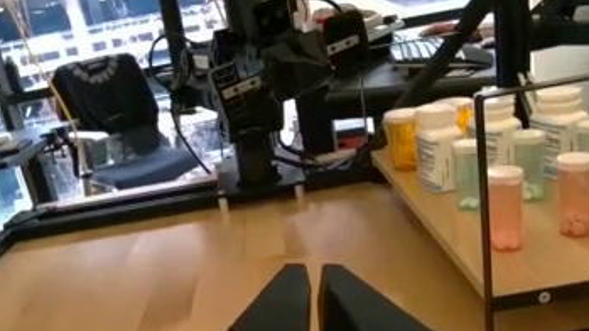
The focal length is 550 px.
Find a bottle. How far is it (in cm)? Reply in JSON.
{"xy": [437, 130], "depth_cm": 53.4}
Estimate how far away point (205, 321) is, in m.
0.485
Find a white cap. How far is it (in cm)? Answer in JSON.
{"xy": [572, 161], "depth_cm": 39.5}
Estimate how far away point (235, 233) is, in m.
0.666
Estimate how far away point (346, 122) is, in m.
1.147
